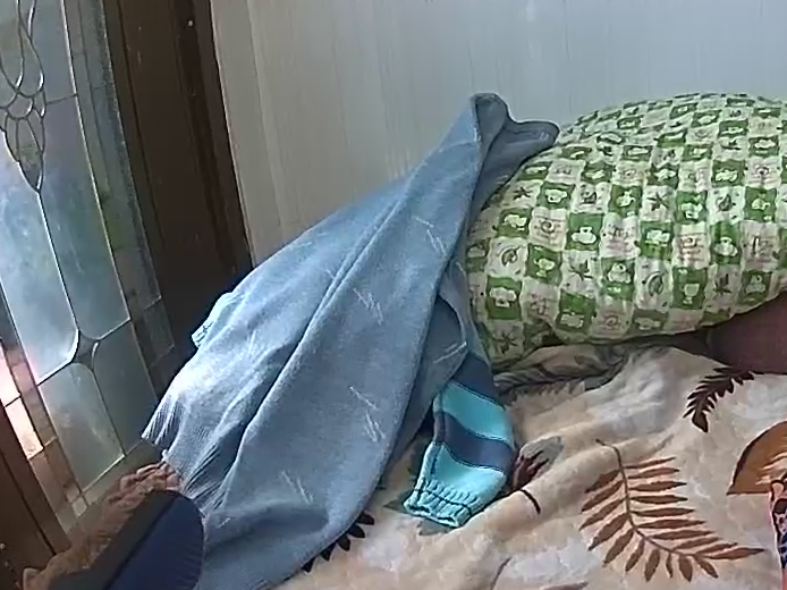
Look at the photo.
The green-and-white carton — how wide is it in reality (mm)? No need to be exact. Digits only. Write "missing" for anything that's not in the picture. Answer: missing
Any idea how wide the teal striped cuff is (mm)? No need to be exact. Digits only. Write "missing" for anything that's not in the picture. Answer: 85
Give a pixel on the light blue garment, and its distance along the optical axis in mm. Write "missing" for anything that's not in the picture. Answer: (324, 334), 660 millimeters
